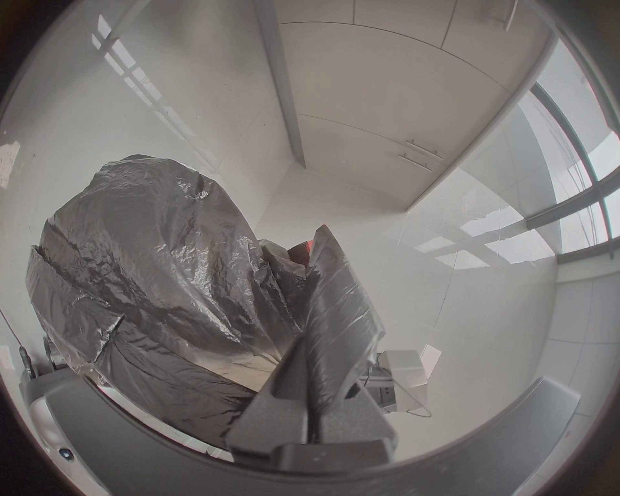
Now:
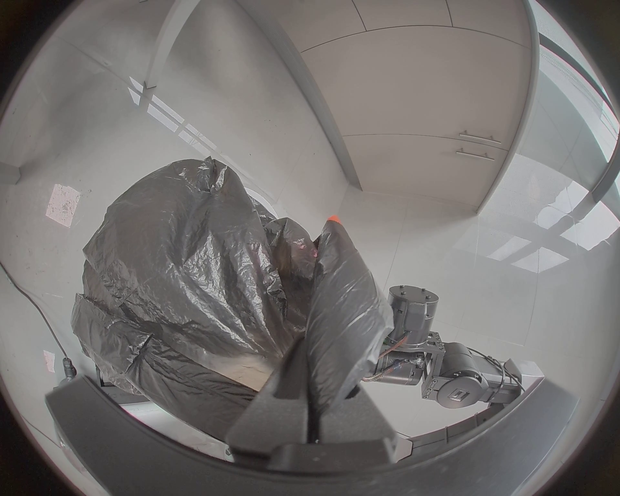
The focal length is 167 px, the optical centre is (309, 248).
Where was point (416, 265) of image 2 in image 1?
[343, 246]
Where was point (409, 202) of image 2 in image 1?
[347, 189]
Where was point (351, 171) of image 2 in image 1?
[298, 147]
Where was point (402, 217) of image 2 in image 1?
[338, 201]
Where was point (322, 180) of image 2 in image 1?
[267, 152]
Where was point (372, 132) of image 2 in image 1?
[326, 117]
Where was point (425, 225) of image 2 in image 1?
[357, 212]
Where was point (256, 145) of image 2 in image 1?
[206, 108]
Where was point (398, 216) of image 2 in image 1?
[335, 199]
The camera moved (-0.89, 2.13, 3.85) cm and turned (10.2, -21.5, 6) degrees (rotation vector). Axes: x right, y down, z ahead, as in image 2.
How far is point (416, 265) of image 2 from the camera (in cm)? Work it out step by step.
Same point in image 1: (343, 246)
Lens distortion: too large to triangulate
Depth by eye: about 71.9 cm
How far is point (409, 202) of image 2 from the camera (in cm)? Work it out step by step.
Same point in image 1: (347, 189)
Lens distortion: too large to triangulate
Depth by eye: about 81.6 cm
